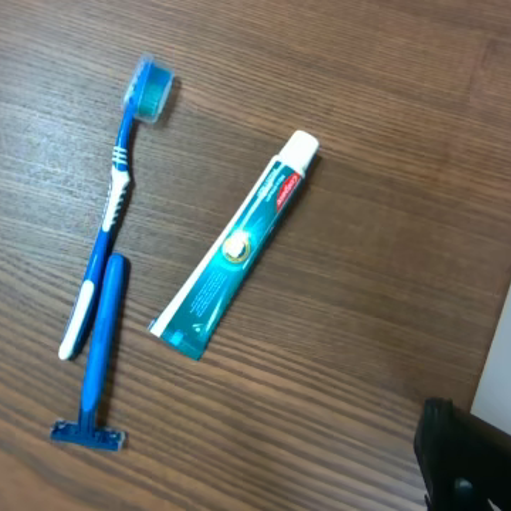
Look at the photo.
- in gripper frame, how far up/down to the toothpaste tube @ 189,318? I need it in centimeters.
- 7.7 centimetres down
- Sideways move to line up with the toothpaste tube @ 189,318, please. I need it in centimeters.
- 0.4 centimetres left
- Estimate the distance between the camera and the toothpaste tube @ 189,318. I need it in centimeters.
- Approx. 26.6 centimetres
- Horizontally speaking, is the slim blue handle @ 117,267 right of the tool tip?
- No
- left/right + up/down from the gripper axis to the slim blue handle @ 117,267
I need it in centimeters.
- 4.6 centimetres left; 5.1 centimetres down
